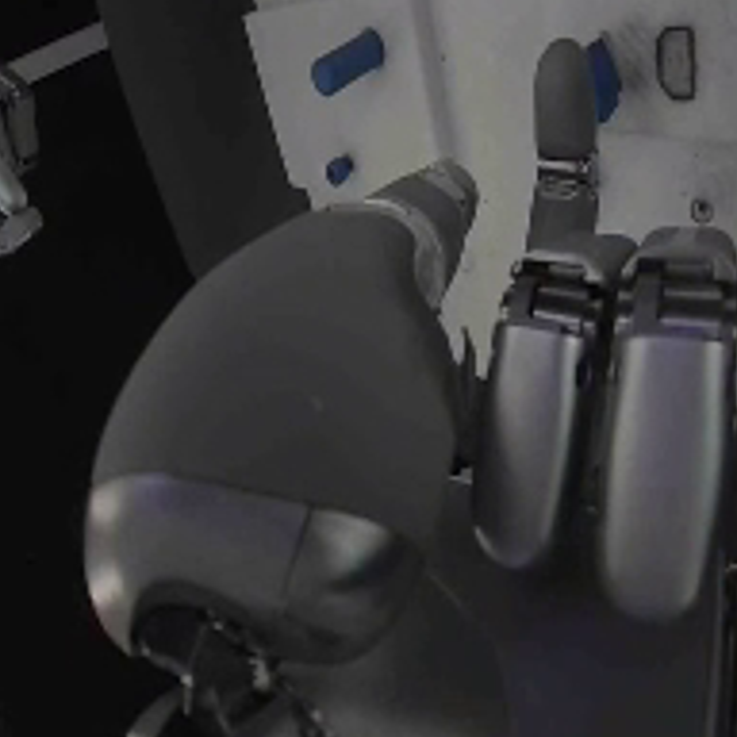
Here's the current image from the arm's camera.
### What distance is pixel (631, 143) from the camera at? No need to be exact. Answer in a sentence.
Pixel (631, 143) appears at a camera distance of 19 centimetres.

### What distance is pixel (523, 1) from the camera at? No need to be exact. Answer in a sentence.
Pixel (523, 1) appears at a camera distance of 18 centimetres.

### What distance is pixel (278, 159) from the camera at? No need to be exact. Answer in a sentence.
Pixel (278, 159) appears at a camera distance of 41 centimetres.

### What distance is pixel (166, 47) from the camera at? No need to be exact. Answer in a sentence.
Pixel (166, 47) appears at a camera distance of 46 centimetres.

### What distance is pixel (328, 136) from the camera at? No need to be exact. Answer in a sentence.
Pixel (328, 136) appears at a camera distance of 31 centimetres.

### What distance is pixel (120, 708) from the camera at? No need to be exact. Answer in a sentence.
Pixel (120, 708) appears at a camera distance of 102 centimetres.

